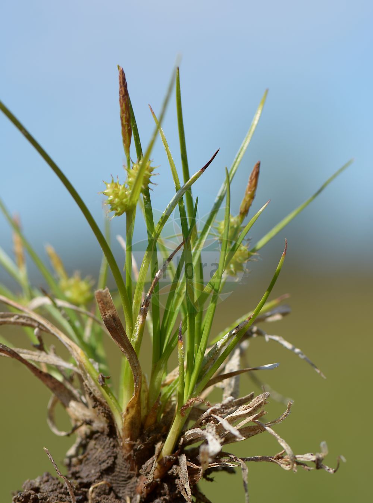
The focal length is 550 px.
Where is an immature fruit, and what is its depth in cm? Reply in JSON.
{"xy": [117, 196], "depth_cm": 9.2}
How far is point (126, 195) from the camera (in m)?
0.092
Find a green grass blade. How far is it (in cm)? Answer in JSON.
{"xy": [150, 232], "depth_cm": 9.8}
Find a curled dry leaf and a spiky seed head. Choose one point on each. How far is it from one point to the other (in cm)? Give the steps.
Curled dry leaf: at (134, 365), depth: about 9.7 cm
Spiky seed head: at (125, 111), depth: about 9.1 cm
Offset in the image plane: about 4.3 cm
Depth offset = 9.7 - 9.1 = 0.6 cm
Straight-line distance = sqrt(offset in the image plane^2 + depth offset^2) = sqrt(4.3^2 + 0.6^2) = 4.3 cm
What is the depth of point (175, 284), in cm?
10.5
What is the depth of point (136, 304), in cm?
9.9
